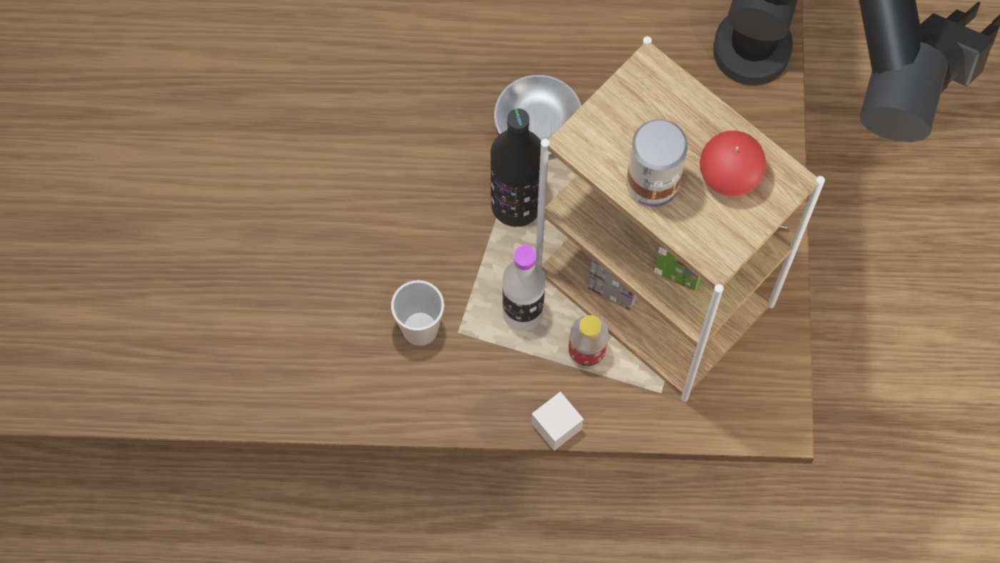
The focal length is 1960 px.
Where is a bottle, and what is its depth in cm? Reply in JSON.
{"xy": [516, 172], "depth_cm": 272.0}
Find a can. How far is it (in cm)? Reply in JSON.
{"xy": [656, 162], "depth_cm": 229.6}
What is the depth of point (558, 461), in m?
3.419
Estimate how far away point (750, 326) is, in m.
2.841
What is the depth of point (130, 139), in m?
2.952
